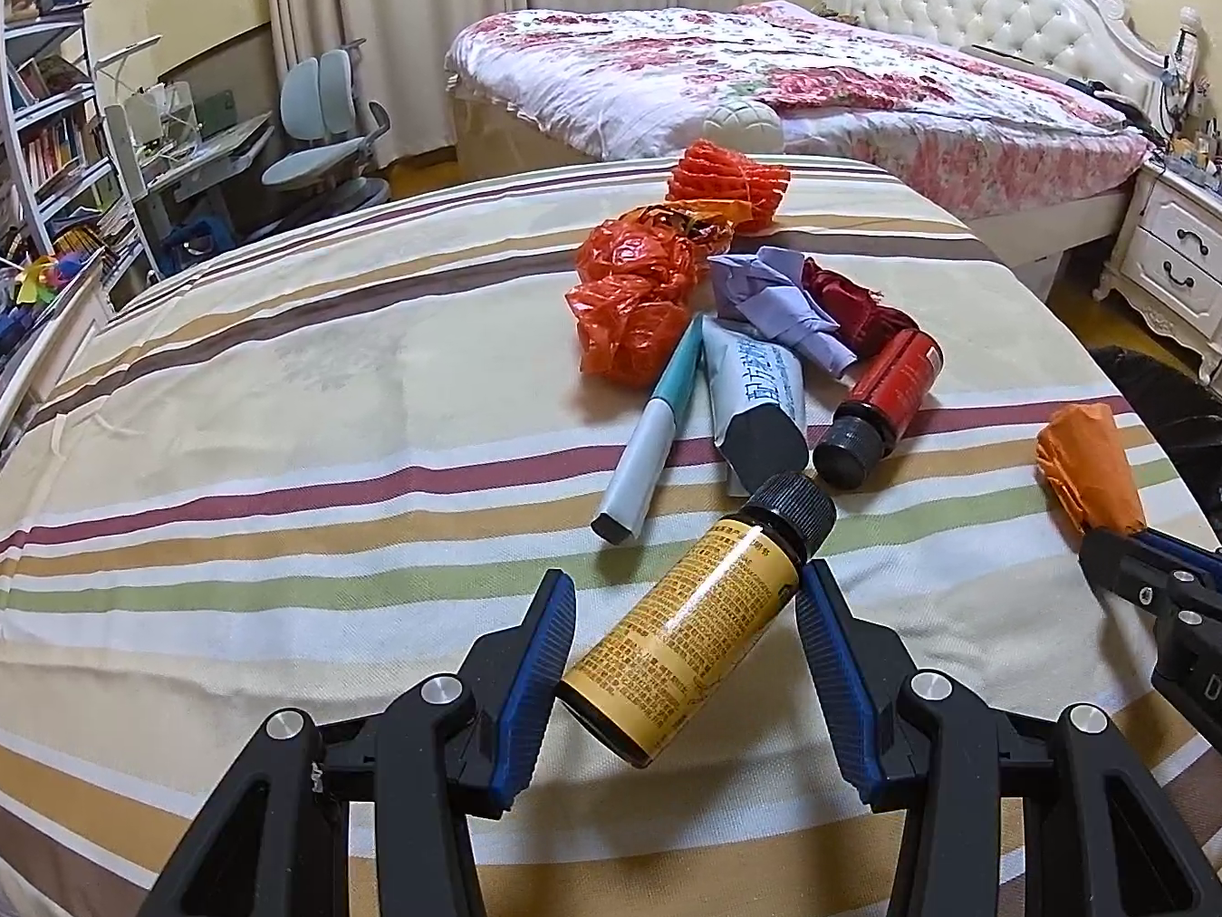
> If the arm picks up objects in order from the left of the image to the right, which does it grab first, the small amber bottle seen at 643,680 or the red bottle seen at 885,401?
the small amber bottle
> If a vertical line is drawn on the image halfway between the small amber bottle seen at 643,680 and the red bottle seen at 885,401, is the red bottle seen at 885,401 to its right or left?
right
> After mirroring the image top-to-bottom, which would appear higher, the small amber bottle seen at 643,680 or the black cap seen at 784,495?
the small amber bottle
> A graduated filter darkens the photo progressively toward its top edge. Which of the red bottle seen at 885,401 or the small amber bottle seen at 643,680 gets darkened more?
the red bottle
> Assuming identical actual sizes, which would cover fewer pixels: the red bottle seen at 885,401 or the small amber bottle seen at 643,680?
the red bottle
